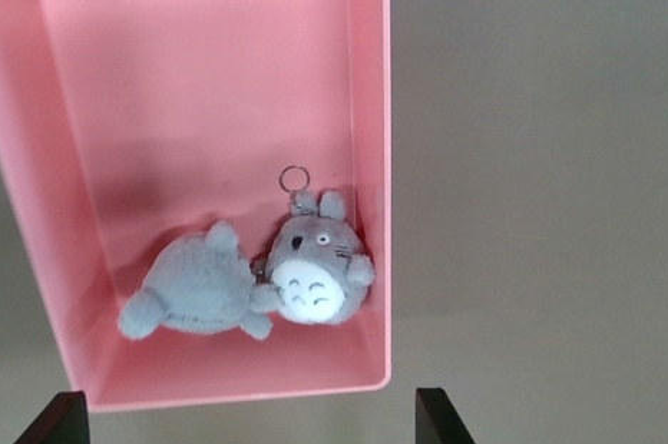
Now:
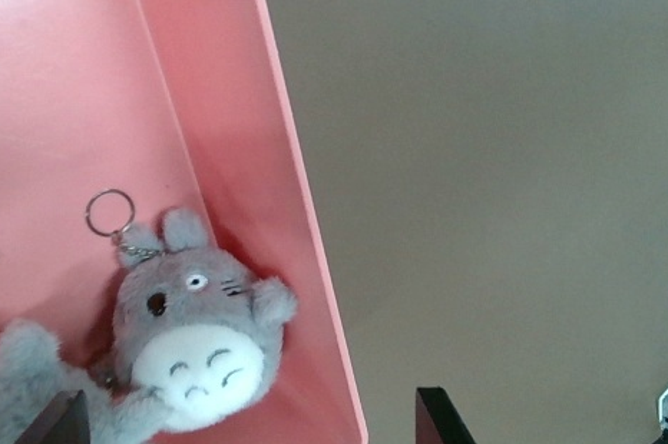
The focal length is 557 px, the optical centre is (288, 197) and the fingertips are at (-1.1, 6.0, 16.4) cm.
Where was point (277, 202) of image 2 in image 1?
[379, 211]
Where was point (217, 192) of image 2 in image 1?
[360, 191]
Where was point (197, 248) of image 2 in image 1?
[333, 219]
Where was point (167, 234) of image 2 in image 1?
[321, 204]
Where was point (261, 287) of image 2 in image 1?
[357, 258]
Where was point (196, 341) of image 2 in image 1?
[307, 272]
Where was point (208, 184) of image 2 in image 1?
[358, 184]
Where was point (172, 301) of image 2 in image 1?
[304, 244]
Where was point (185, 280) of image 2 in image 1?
[317, 235]
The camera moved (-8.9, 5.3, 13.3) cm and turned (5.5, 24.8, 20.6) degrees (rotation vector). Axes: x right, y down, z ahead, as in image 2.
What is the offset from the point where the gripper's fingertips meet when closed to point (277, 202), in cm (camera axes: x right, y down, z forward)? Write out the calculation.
In image 1: (379, 211)
Lens distortion: small
With the camera's turn undone = (379, 211) rotated by (-5.5, -24.8, -20.6) degrees = (147, 276)
Parallax in x = 147 - 277 = -130 px
Pixels from centre = 147 - 288 = -141 px
Depth = (focal length * move right - pixels from centre * move ahead) / parallax = (557 * (-8.9) - (-141) * 13.3) / (-130) = (-4957.3 - (-1875.3)) / (-130) = -3082 / (-130) = 23.7 cm
Right of the camera = (x - centre x) * depth / focal length = (277 - 288) * 23.7 / 557 = -0.5 cm
Down from the camera = (y - centre y) * depth / focal length = (202 - 197) * 23.7 / 557 = 0.2 cm
Offset = (right, down, depth) - fingertips = (-0.5, 0.2, 23.7) - (-1.1, 6.0, 16.4) = (0.6, -5.8, 7.3) cm
Between the fingers? no
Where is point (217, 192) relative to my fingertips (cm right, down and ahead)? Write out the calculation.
In image 1: (360, 191)
Lens distortion: small
With the camera's turn undone = (360, 191) rotated by (-5.5, -24.8, -20.6) degrees = (121, 264)
Parallax in x = 121 - 217 = -96 px
Pixels from centre = 121 - 288 = -167 px
Depth = (focal length * move right - pixels from centre * move ahead) / parallax = (557 * (-8.9) - (-167) * 13.3) / (-96) = (-4957.3 - (-2221.1)) / (-96) = -2736.2 / (-96) = 28.5 cm
Right of the camera = (x - centre x) * depth / focal length = (217 - 288) * 28.5 / 557 = -3.6 cm
Down from the camera = (y - centre y) * depth / focal length = (192 - 197) * 28.5 / 557 = -0.3 cm
Offset = (right, down, depth) - fingertips = (-3.6, -0.3, 28.5) - (-1.1, 6.0, 16.4) = (-2.5, -6.3, 12.1) cm
Between the fingers? no
